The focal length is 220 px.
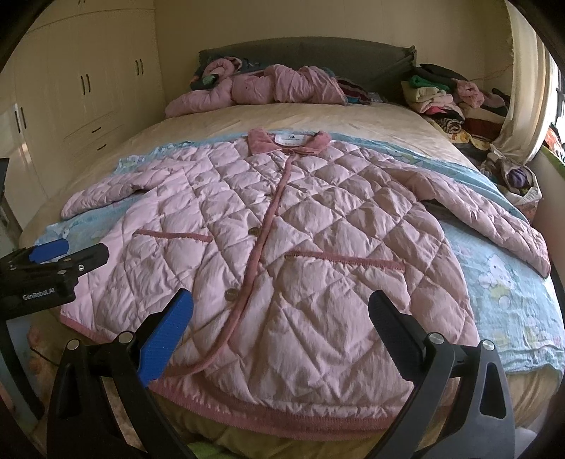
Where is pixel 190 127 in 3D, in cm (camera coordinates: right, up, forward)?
(-49.5, 56.9, 101.9)

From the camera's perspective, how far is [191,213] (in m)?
0.33

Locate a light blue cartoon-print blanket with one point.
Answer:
(505,289)

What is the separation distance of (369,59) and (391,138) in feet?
4.67

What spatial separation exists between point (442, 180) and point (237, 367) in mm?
467

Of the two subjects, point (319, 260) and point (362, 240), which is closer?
point (319, 260)

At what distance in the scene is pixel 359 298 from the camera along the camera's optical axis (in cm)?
19.8

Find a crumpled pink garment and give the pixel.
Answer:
(257, 88)

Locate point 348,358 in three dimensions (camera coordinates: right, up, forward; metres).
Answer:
(0.057, -0.107, 0.155)

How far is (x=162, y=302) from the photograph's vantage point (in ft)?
0.68

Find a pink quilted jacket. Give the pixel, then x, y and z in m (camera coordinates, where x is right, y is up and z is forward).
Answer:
(282, 226), at (0.002, 0.008, 0.296)

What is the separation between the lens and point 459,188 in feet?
1.15

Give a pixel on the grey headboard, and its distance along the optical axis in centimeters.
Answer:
[317, 56], 149.9 centimeters

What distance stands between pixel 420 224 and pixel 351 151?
309mm

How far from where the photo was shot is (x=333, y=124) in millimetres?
820

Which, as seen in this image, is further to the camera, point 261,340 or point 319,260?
point 319,260

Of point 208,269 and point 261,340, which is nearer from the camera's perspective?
point 261,340

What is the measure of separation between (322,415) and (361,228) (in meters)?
0.23

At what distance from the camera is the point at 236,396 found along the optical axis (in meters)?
0.14

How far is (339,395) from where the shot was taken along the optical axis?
0.13m

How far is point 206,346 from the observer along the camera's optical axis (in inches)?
6.94
